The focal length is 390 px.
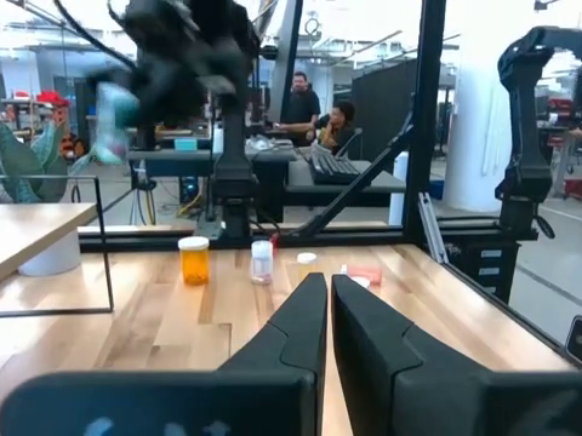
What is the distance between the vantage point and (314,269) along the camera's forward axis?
0.521 metres

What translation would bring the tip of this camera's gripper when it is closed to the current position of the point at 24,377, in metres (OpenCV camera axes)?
(-0.235, 0.114, 0.217)

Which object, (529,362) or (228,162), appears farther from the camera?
(228,162)

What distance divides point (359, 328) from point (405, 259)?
501 millimetres

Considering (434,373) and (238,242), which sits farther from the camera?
(238,242)

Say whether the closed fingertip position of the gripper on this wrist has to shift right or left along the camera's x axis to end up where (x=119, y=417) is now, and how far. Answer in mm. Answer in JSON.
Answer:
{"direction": "left", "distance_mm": 26}

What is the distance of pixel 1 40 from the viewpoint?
3242 millimetres

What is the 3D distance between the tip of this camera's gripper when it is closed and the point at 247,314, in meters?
0.327

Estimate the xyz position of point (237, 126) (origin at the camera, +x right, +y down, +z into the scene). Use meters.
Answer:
(-0.089, -0.151, 0.649)

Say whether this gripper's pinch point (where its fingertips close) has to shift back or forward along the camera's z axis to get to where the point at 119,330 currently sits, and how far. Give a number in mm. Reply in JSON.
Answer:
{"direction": "forward", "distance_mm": 281}

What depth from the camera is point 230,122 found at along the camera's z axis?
0.645 meters

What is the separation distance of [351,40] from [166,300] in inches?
122.25

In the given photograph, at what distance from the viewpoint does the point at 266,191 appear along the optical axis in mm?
754

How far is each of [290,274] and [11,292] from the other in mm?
329

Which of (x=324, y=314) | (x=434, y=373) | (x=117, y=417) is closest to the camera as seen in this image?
(x=117, y=417)

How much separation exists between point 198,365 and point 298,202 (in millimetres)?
456

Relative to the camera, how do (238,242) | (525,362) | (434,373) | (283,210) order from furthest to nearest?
(283,210), (238,242), (525,362), (434,373)

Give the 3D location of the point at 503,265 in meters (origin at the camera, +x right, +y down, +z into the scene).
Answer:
(0.450, 0.101, 0.823)

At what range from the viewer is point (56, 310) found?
0.418 meters

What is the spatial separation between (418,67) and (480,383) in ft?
2.413

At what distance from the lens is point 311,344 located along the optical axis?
0.066 meters

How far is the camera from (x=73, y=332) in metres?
0.386

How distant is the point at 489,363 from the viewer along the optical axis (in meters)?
0.349

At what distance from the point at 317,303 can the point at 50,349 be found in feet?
1.231

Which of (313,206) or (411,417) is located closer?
(411,417)

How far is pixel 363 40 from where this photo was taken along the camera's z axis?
121.94 inches

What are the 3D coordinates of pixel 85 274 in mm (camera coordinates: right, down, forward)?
(-262, 72, 499)
